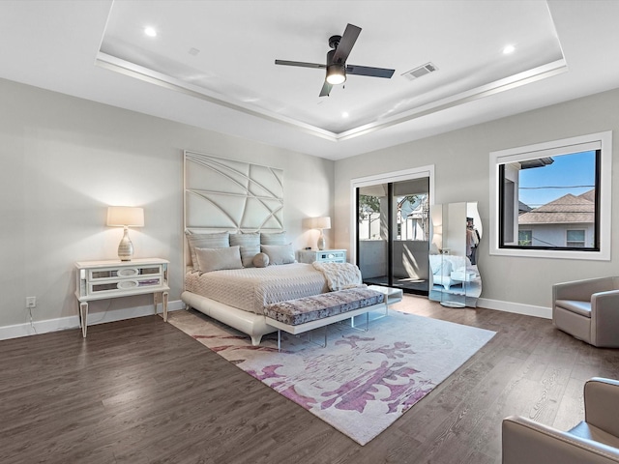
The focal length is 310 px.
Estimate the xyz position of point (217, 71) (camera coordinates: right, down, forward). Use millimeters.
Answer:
(-1114, -1942, 3727)

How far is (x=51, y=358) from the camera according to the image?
2916mm

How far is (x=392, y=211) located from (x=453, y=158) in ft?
5.34

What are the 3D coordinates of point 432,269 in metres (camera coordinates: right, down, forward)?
(2.10, 0.63, 5.27)

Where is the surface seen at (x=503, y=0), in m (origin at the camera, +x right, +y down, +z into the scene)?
(1.63, -1.95, 2.60)

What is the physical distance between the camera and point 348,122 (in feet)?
18.0

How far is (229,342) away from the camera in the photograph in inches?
130

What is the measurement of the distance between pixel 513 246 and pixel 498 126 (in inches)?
72.5

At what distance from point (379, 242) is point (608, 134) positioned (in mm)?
3881

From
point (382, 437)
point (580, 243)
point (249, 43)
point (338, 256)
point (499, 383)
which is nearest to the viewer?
point (382, 437)

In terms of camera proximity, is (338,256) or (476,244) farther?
(338,256)

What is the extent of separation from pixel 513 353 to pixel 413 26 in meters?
3.30

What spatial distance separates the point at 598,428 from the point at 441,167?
4.72m

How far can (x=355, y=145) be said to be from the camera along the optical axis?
6066 millimetres

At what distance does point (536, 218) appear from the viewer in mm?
4523

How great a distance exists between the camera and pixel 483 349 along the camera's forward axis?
3.12m

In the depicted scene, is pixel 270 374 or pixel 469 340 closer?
pixel 270 374

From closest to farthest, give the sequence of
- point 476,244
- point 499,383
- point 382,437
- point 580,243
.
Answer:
1. point 382,437
2. point 499,383
3. point 580,243
4. point 476,244

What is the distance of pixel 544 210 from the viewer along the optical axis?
14.6 feet

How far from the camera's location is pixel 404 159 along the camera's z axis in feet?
19.4

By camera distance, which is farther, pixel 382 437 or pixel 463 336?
pixel 463 336

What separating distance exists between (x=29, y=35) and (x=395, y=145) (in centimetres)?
532

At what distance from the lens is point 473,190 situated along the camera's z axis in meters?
4.98
